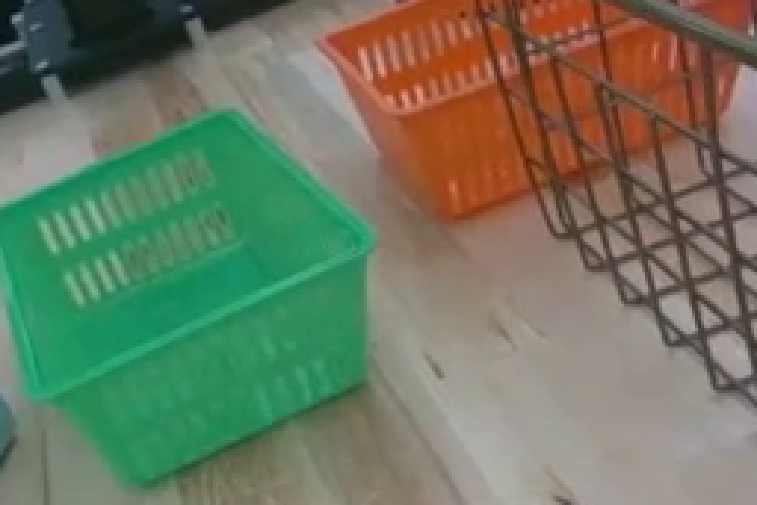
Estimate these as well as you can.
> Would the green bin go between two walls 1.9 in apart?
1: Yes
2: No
2: No
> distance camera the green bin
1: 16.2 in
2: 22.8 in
1: 16.2 in
